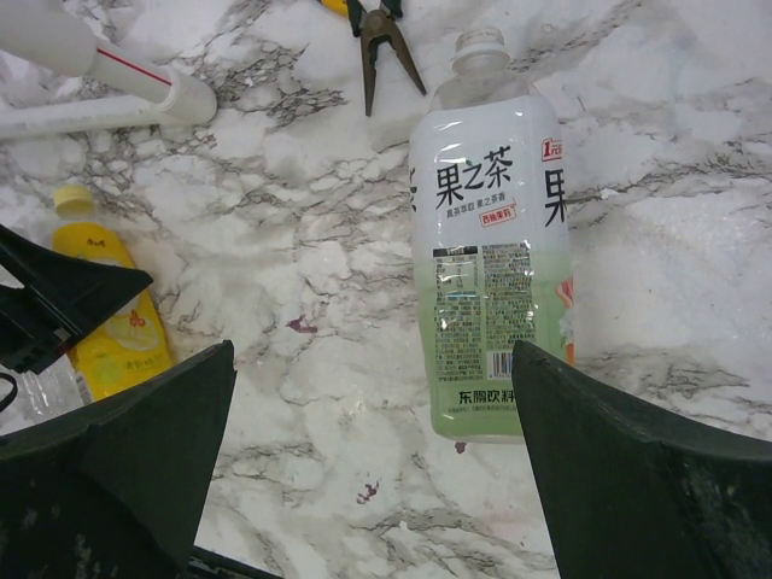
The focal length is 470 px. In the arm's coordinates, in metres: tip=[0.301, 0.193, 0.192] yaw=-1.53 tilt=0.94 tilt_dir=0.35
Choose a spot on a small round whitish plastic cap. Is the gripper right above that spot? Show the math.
Small round whitish plastic cap: pixel (480, 41)
Spot straight below the gripper: (454, 332)
Error right in the image ≈ 0.012 m
Error up in the image ≈ 0.160 m
Image right, in the arm's axes = (cos(yaw), sin(yaw)) = (cos(-1.53), sin(-1.53)) = (0.041, -0.999)
Image up, in the arm's axes = (-sin(yaw), cos(yaw)) = (0.999, 0.041)
Move = error right · image right + error up · image up = 0.012 · (0.041, -0.999) + 0.160 · (0.999, 0.041) = (0.160, -0.005) m
New position = tip + move = (0.301, 0.193) + (0.160, -0.005) = (0.461, 0.188) m
Distance to move = √(0.160² + (-0.005)²) = 0.160 m
Lined up (within 0.02 m)? 0.160 ≥ 0.02, so no
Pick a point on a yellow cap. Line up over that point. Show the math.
Yellow cap: pixel (74, 199)
Spot straight below the gripper: (454, 332)
Error right in the image ≈ -0.370 m
Error up in the image ≈ 0.112 m
Image right, in the arm's axes = (cos(yaw), sin(yaw)) = (cos(-1.53), sin(-1.53)) = (0.041, -0.999)
Image up, in the arm's axes = (-sin(yaw), cos(yaw)) = (0.999, 0.041)
Move = error right · image right + error up · image up = -0.370 · (0.041, -0.999) + 0.112 · (0.999, 0.041) = (0.097, 0.374) m
New position = tip + move = (0.301, 0.193) + (0.097, 0.374) = (0.398, 0.567) m
Distance to move = √(0.097² + 0.374²) = 0.386 m
Lined up already (within 0.02 m)? 0.386 ≥ 0.02, so no
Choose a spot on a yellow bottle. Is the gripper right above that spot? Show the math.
Yellow bottle: pixel (124, 352)
Spot straight below the gripper: (454, 332)
Error right in the image ≈ -0.270 m
Error up in the image ≈ -0.022 m
Image right, in the arm's axes = (cos(yaw), sin(yaw)) = (cos(-1.53), sin(-1.53)) = (0.041, -0.999)
Image up, in the arm's axes = (-sin(yaw), cos(yaw)) = (0.999, 0.041)
Move = error right · image right + error up · image up = -0.270 · (0.041, -0.999) + (-0.022) · (0.999, 0.041) = (-0.033, 0.269) m
New position = tip + move = (0.301, 0.193) + (-0.033, 0.269) = (0.268, 0.462) m
Distance to move = √((-0.033)² + 0.269²) = 0.271 m
Lined up (within 0.02 m)? 0.271 ≥ 0.02, so no
